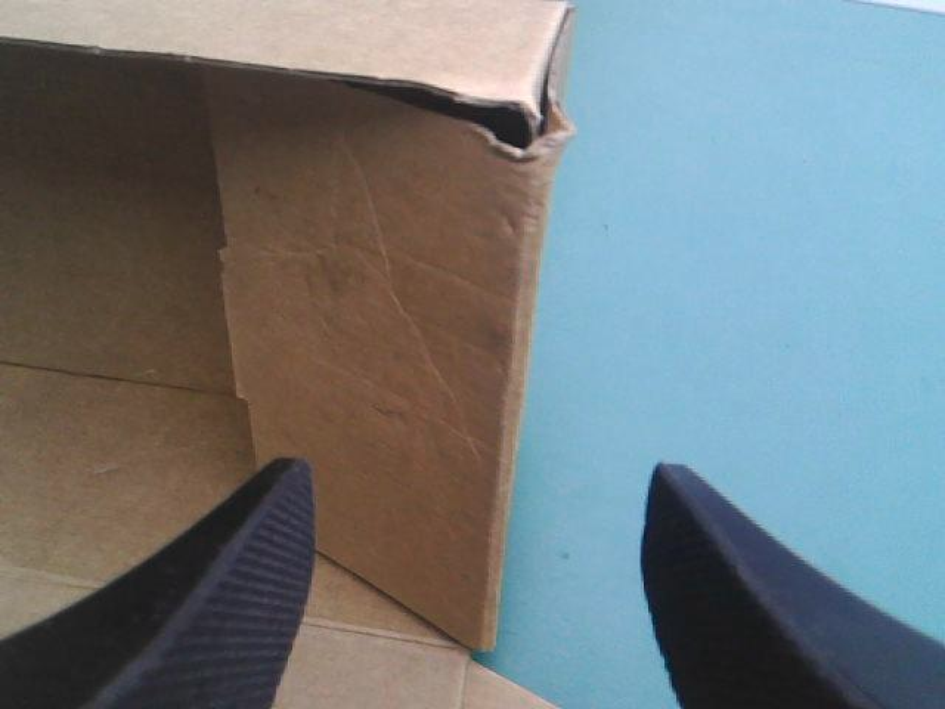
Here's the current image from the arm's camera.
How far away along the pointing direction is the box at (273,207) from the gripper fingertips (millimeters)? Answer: Estimated 98 mm.
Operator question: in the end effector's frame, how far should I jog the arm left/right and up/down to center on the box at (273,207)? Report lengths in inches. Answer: It's 2.2 in to the left and 1.2 in up in the gripper's frame.
